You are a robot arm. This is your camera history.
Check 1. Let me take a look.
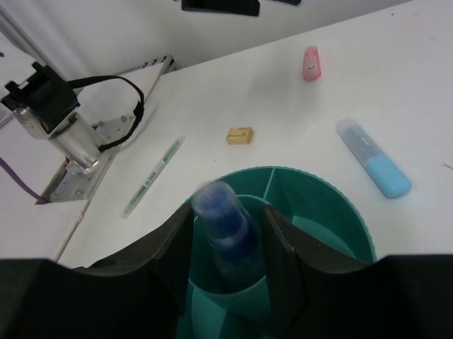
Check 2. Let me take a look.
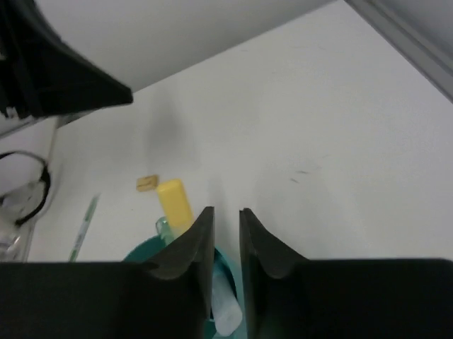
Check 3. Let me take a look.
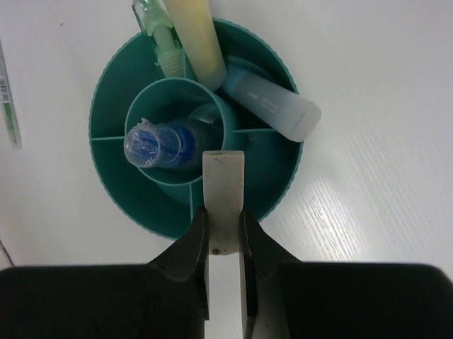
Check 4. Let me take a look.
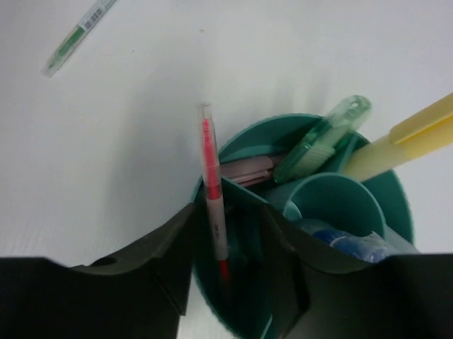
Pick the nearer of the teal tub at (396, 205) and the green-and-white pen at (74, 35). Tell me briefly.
the teal tub
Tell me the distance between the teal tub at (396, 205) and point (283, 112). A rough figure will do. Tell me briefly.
About 13 centimetres.
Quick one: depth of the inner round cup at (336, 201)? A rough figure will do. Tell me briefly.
It's about 17 centimetres away.
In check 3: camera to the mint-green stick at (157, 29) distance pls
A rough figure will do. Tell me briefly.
It's 17 centimetres away.
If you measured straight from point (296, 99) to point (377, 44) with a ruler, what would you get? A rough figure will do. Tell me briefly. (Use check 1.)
Around 16 centimetres, point to point.
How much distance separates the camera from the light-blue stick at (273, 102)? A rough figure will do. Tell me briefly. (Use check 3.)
Close to 16 centimetres.
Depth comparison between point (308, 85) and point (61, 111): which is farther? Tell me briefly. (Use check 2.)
That's point (308, 85).
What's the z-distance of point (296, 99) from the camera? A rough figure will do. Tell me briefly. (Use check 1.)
The camera is 40 centimetres from point (296, 99).
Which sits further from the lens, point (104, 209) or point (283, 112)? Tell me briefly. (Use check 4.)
Point (283, 112) is farther.
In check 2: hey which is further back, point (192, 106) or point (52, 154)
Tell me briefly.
Point (52, 154) is farther.
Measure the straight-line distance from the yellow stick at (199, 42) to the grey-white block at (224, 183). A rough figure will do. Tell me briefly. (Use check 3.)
About 9 centimetres, straight-line.
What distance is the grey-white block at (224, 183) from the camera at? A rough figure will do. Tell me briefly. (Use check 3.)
The depth is 13 centimetres.
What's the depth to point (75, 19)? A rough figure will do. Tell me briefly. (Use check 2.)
The depth is 57 centimetres.
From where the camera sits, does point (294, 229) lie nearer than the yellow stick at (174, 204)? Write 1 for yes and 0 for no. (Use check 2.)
0
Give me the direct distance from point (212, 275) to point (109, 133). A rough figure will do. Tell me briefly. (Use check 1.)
approx 45 centimetres
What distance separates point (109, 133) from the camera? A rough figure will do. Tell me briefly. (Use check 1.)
Somewhere near 53 centimetres.
